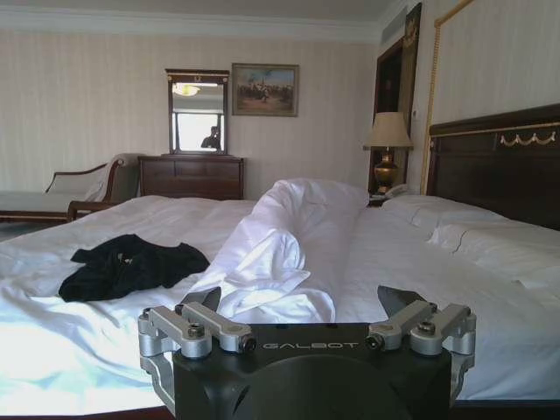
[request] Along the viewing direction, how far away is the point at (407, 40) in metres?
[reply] 3.13
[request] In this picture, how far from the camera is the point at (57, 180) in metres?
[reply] 4.06
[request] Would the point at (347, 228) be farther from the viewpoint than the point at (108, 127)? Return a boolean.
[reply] false
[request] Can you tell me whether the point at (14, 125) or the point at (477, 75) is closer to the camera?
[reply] point at (477, 75)
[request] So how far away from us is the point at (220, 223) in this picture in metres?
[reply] 1.60
